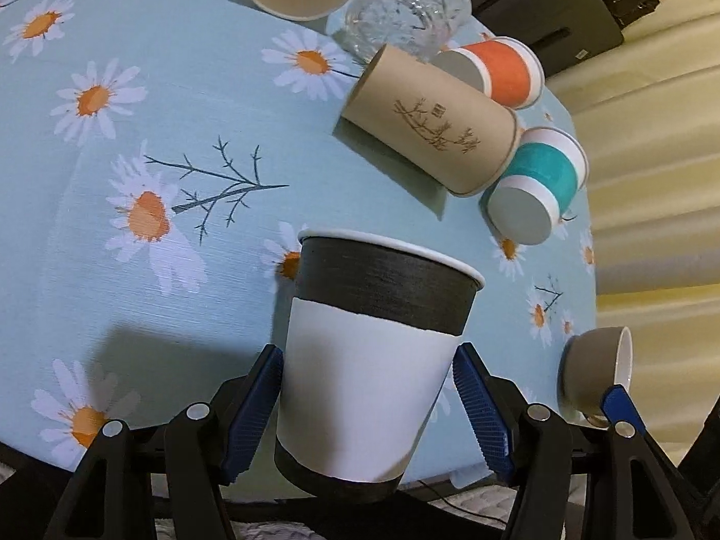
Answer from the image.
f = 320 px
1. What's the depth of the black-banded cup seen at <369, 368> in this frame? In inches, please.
Depth: 3.6 in.
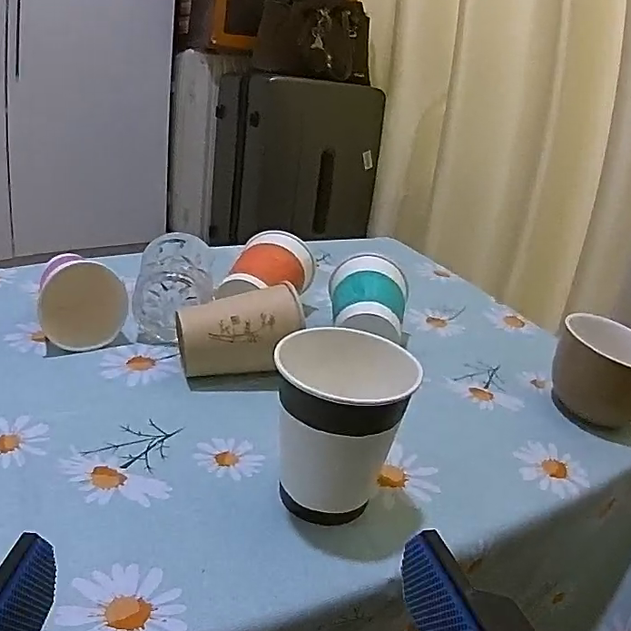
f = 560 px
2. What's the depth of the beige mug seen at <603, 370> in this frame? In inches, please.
Depth: 14.6 in.
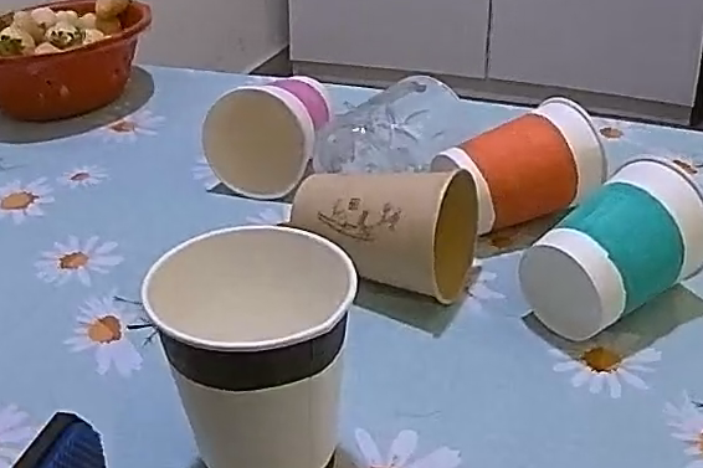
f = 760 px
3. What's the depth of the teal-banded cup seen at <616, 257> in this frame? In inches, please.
Depth: 13.9 in.
